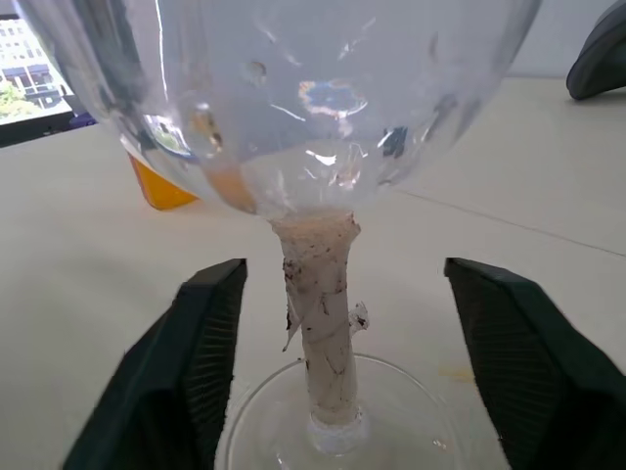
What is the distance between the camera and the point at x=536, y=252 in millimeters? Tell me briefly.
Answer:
About 191 millimetres from the camera.
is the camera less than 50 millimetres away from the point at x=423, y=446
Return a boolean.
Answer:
false
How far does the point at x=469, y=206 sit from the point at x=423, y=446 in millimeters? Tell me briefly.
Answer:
Straight line: 168 millimetres.
